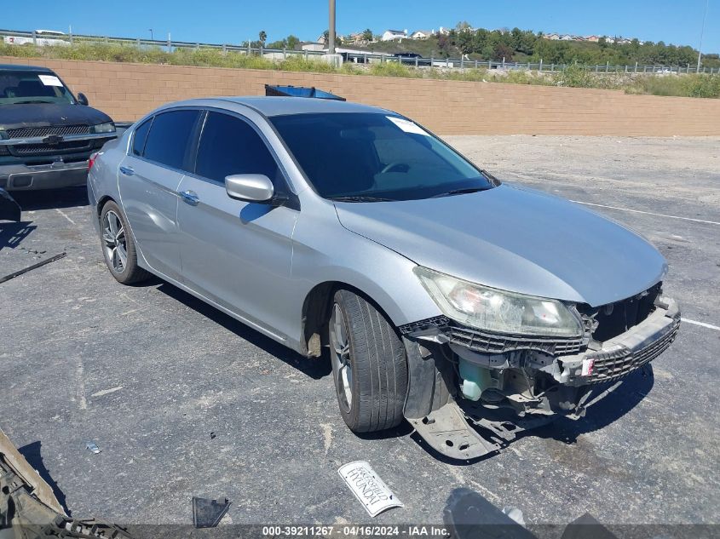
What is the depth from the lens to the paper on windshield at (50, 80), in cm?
991.4
